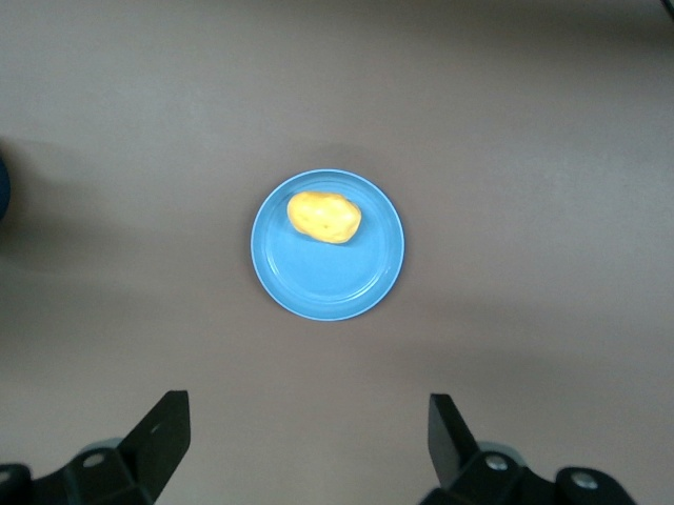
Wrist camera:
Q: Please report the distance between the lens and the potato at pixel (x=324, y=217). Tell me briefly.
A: Roughly 48.9 centimetres from the viewpoint.
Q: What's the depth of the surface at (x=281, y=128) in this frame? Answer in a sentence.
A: It's 53.2 centimetres away.
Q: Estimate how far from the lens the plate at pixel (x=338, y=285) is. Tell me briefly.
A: Somewhere near 54.6 centimetres.
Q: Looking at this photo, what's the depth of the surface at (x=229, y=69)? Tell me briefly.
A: Roughly 52.3 centimetres from the viewpoint.
